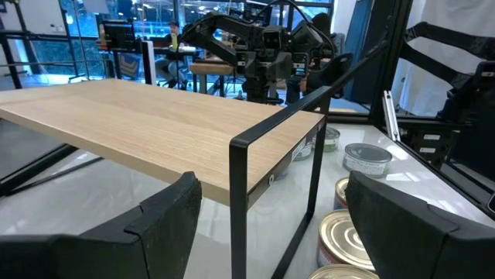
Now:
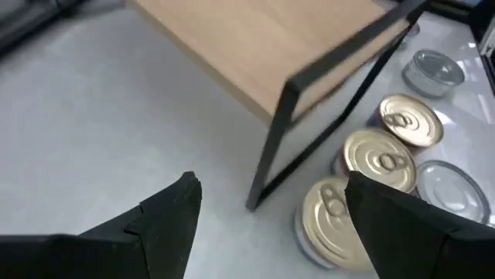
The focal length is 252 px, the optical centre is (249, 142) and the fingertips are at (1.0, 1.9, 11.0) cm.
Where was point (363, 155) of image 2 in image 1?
[342, 235]
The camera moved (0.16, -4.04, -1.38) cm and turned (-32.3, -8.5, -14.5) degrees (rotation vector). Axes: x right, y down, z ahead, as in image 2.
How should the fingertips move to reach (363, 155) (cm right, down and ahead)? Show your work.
Same point in image 1: (342, 235)
Lens distortion: small
Without the rotation = (342, 235) rotated by (32.3, 8.5, 14.5) degrees = (371, 116)
Parallax in y = 116 - 155 = -39 px
Pixels from centre = 116 - 142 = -26 px
Depth = (focal length * move down - pixels from centre * move ahead) / parallax = (252 * (-4.04) - (-26) * (-1.38)) / (-39) = (-1018.08 - 35.88) / (-39) = -1053.96 / (-39) = 27.0 cm
Right of the camera = (x - centre x) * depth / focal length = (363 - 249) * 27.0 / 252 = 12.2 cm
Down from the camera = (y - centre y) * depth / focal length = (155 - 142) * 27.0 / 252 = 1.4 cm
Offset = (right, down, depth) - fingertips = (12.2, 1.4, 27.0) - (1.0, 1.9, 11.0) = (11.2, -0.5, 16.0) cm
Would the fingertips close on that exact spot? no
